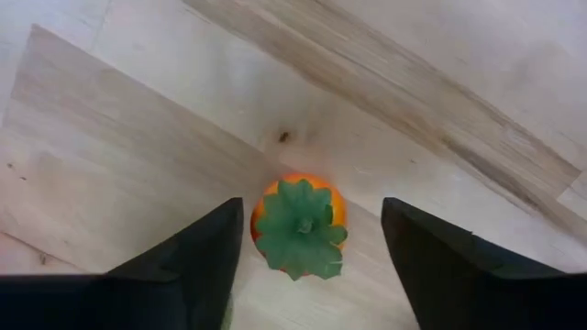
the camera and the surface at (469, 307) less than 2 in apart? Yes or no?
no

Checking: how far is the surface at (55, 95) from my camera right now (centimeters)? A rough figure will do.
The estimated depth of the surface at (55, 95) from the camera is 11 cm.

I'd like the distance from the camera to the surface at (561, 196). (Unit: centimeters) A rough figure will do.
Relative to the camera, the surface at (561, 196) sits at a depth of 12 cm.

